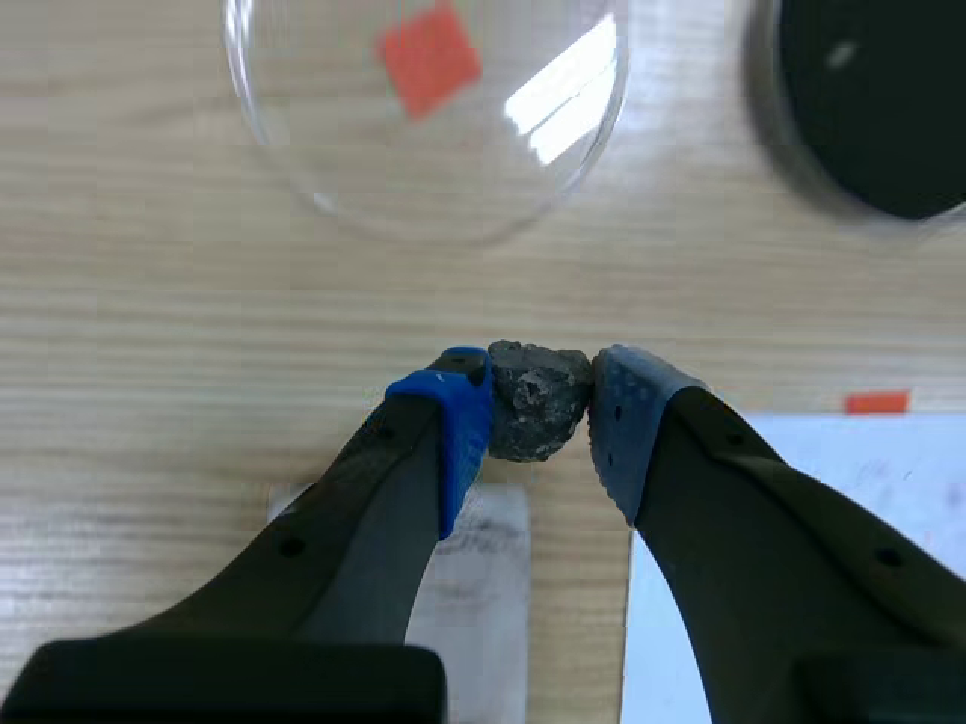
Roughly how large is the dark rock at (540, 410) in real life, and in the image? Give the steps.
Actual span ≈ 2.8 cm
Edges: (540, 347), (540, 459)
Span in the image = 459 - 347 = 112 px
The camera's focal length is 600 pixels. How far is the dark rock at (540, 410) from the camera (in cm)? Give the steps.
Depth = focal length · actual span / span in the image = 600 · 2.8 / 112 = 15.0 cm
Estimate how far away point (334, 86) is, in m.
0.14
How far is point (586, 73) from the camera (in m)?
0.15
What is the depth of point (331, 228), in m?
0.15
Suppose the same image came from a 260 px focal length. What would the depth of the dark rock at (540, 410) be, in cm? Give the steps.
Depth = focal length · actual span / span in the image = 260 · 2.8 / 112 = 6.5 cm
